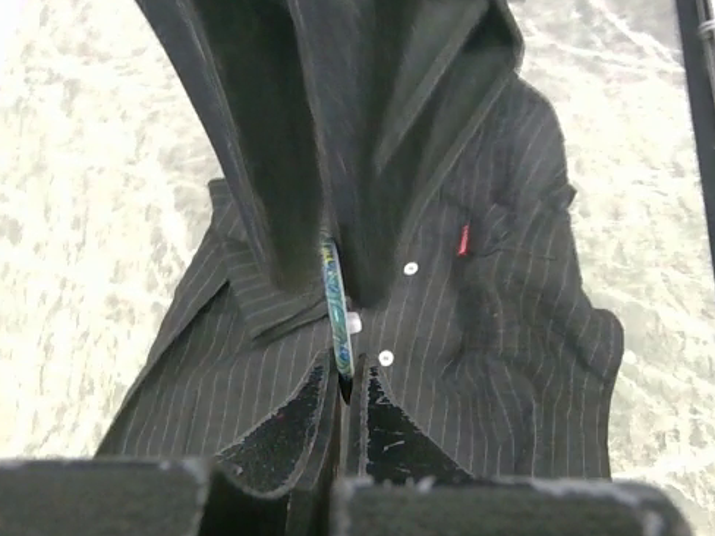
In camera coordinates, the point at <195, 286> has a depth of 0.489 m.
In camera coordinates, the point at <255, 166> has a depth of 0.143 m.
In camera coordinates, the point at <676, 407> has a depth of 0.424 m.
